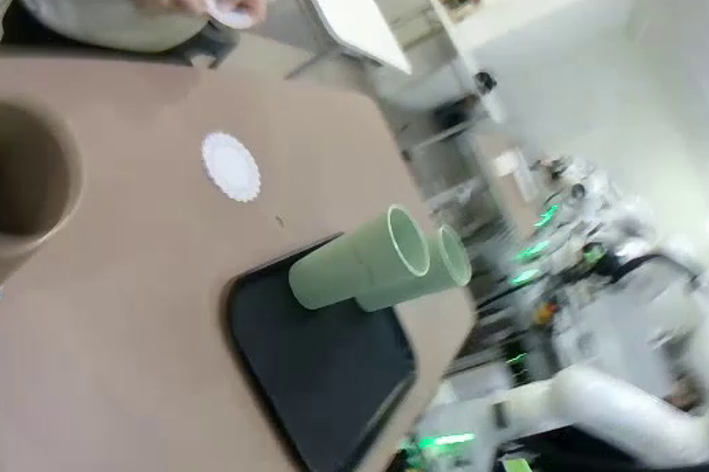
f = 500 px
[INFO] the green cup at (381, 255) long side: 167 millimeters.
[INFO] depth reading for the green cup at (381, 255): 538 millimeters.
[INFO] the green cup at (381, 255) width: 71 millimeters.
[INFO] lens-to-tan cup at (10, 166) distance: 219 millimeters.
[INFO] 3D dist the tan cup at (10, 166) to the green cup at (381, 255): 384 millimeters.
